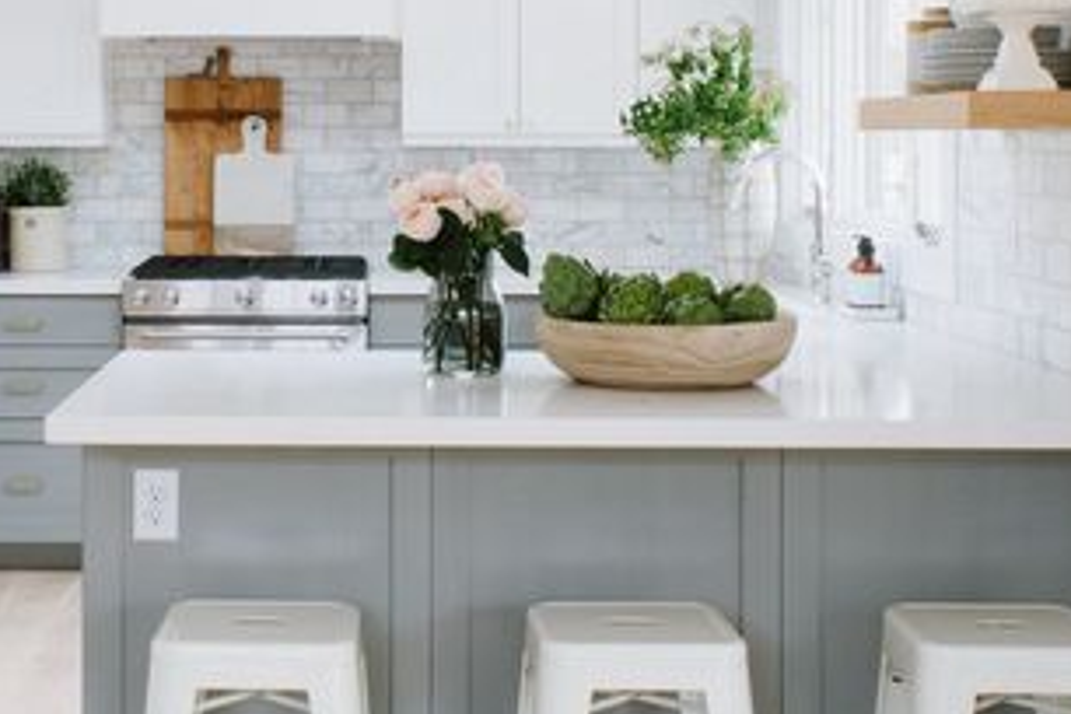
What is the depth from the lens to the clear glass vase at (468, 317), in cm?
350.4
